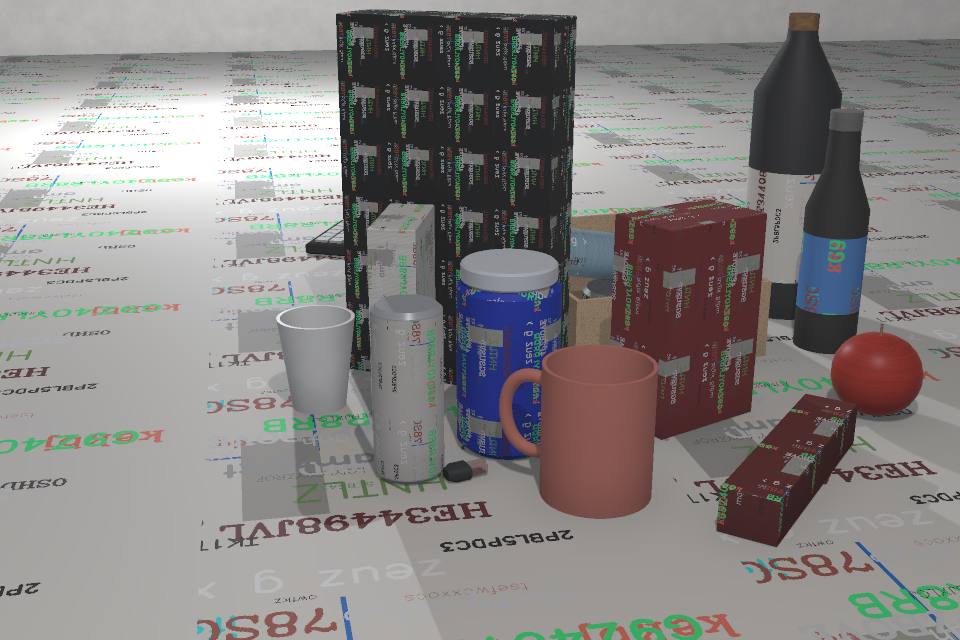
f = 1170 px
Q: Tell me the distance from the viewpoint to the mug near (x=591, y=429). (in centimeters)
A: 79.7 cm
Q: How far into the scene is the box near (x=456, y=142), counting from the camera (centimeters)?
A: 98.4 cm
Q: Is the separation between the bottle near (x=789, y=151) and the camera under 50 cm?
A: no
